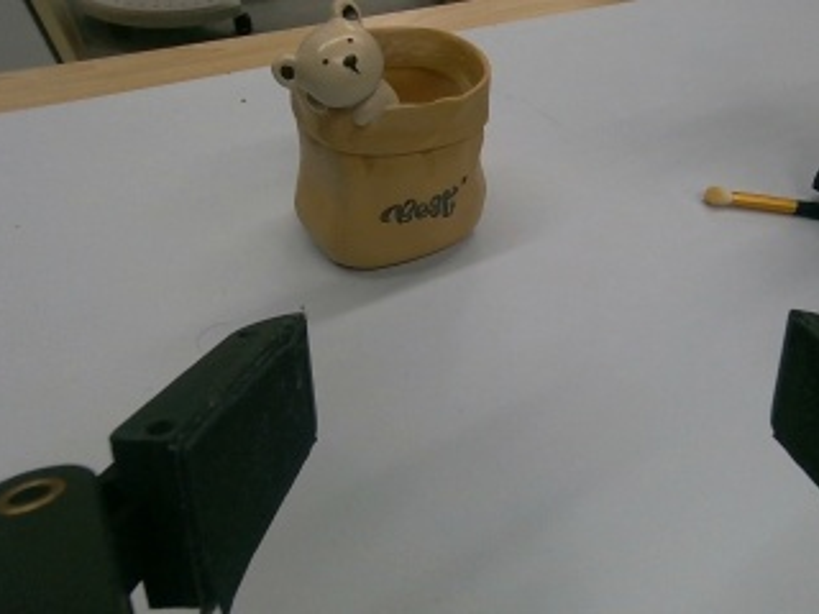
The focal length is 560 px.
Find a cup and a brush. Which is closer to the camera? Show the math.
Cup: at (392, 167), depth ≈ 21.1 cm
Brush: at (766, 203), depth ≈ 29.7 cm
Depths: 21.1 < 29.7
Answer: cup
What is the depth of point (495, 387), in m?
0.21
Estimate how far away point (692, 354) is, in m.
0.23
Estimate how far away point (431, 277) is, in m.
0.25
